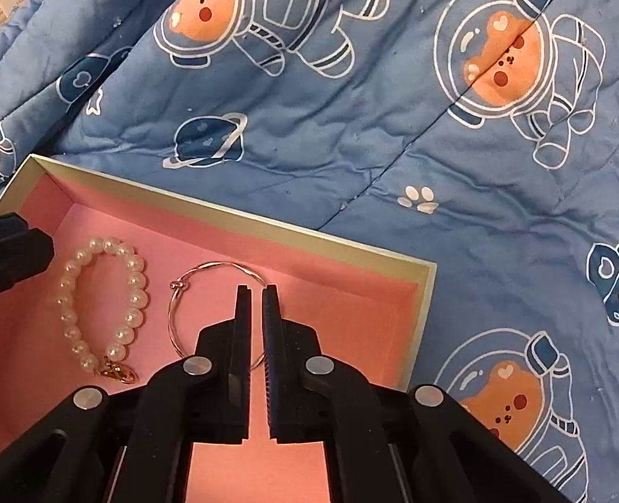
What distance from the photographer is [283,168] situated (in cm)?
18.6

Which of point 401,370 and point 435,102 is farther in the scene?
point 435,102

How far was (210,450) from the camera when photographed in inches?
5.11

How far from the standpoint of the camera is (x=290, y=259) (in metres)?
0.14

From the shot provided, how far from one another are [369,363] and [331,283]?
3.8 centimetres

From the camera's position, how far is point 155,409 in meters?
0.06

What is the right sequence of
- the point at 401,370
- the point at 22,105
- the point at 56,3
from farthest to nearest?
1. the point at 22,105
2. the point at 56,3
3. the point at 401,370

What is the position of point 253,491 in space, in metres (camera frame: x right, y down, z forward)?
(-0.018, 0.102, 0.123)

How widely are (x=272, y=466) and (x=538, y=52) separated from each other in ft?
0.71

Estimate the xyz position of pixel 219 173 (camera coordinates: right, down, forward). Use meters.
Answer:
(-0.049, -0.042, 0.185)

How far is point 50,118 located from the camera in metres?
0.17

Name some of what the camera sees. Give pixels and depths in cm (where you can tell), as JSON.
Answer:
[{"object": "thin gold wire bangle", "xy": [208, 270]}, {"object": "pearl bracelet", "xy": [132, 292]}, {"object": "blue space-bear quilt", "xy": [426, 90], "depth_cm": 15.0}]

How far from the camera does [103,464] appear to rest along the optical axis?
0.05 metres

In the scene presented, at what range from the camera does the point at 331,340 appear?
0.487ft

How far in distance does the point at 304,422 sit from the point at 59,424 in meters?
0.05

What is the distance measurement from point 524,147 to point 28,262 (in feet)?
0.76

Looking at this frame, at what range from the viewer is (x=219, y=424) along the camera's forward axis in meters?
0.07

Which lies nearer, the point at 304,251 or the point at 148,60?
the point at 304,251
